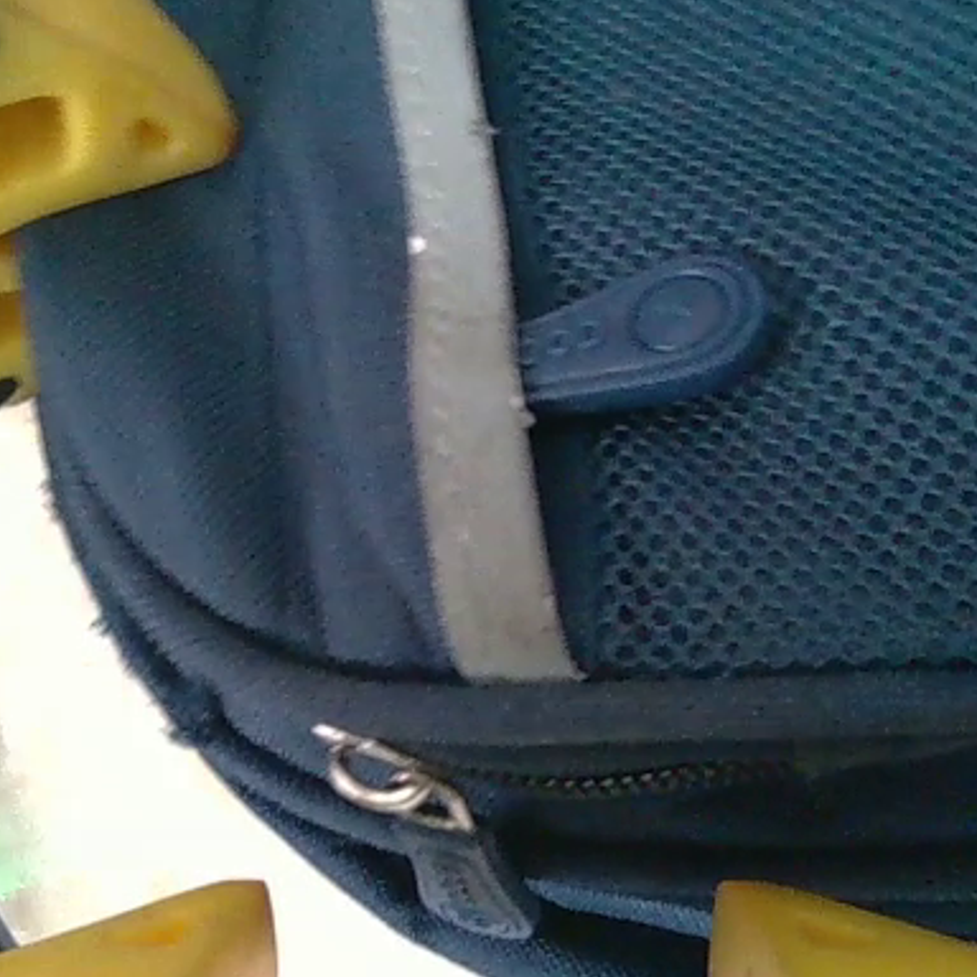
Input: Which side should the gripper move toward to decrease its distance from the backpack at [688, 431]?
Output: right
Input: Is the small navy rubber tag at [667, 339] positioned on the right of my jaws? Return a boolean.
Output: true
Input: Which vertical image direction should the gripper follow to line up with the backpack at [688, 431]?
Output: up
